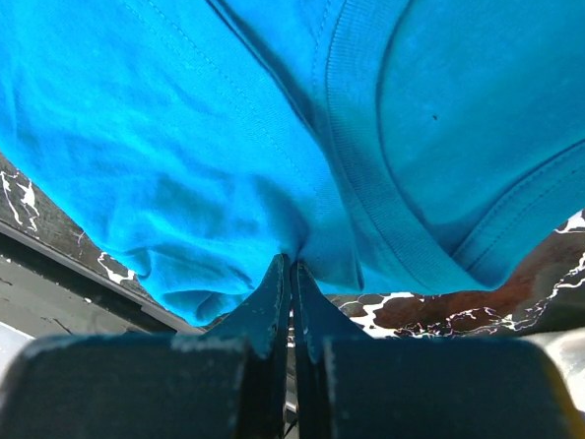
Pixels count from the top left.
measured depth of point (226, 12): 11 cm
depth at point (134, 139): 15 cm
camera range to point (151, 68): 13 cm
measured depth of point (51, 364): 3 cm
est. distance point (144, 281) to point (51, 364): 16 cm
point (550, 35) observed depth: 10 cm
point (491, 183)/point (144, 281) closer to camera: point (491, 183)
